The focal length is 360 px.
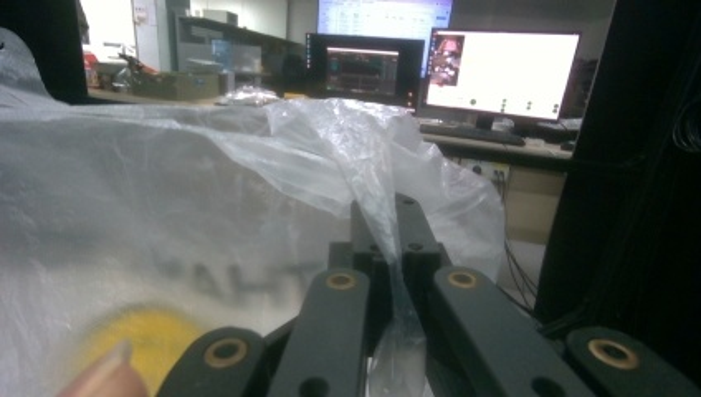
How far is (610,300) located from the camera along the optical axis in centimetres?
108.4

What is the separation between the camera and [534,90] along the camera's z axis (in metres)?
1.559

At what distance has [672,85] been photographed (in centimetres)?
92.2

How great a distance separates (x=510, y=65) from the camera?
5.175 feet

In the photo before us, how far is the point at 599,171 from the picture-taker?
104.5cm

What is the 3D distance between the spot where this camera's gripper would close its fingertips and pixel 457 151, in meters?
1.125

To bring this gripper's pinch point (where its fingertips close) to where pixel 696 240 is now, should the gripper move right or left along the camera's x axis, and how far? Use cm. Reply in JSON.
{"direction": "right", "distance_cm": 86.7}

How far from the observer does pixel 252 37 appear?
11.824 feet

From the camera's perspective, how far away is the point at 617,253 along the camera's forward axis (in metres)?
1.050

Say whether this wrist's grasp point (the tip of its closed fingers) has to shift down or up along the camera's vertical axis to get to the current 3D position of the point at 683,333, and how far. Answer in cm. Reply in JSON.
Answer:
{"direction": "down", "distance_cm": 35.8}

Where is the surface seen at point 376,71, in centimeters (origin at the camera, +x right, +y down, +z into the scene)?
(13.6, -65.7, 186.0)

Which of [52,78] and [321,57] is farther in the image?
[321,57]

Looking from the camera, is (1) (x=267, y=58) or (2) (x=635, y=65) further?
(1) (x=267, y=58)

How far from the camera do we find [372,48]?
182.2 cm

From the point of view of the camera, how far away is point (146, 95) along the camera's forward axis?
67.97 inches

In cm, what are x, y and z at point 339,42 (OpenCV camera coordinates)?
(-5.2, -80.9, 185.2)

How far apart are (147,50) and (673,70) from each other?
4421mm

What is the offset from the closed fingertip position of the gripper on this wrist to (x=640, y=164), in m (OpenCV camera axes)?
(0.802, -0.102, 0.881)

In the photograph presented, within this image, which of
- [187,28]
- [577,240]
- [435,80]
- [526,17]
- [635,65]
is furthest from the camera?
[187,28]

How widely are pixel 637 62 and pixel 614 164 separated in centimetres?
27.8

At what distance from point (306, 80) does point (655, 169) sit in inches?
61.69

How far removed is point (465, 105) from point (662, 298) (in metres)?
1.070

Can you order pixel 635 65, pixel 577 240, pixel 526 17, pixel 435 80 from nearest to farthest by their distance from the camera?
1. pixel 635 65
2. pixel 577 240
3. pixel 435 80
4. pixel 526 17

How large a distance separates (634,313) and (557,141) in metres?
0.861

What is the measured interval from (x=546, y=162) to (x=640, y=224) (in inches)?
11.52

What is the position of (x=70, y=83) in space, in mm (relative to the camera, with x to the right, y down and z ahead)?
(-935, -386, 1193)

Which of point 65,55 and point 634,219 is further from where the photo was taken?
point 65,55
